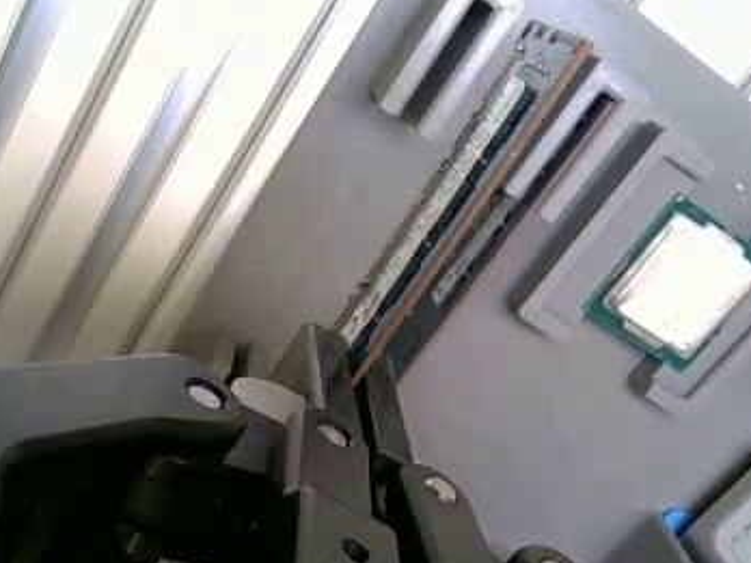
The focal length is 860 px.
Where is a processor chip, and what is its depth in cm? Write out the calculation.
Pixel: (685, 277)
Opposite edges: (633, 342), (726, 231)
Apparent span = sqrt((726 - 633)**2 + (342 - 231)**2) = 145 px
Actual span ~ 3.6 cm
Depth = focal length * actual span / apparent span = 860 * 3.6 / 145 = 21.4 cm
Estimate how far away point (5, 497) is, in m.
0.08
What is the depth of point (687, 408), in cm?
24.4
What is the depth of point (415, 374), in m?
0.25
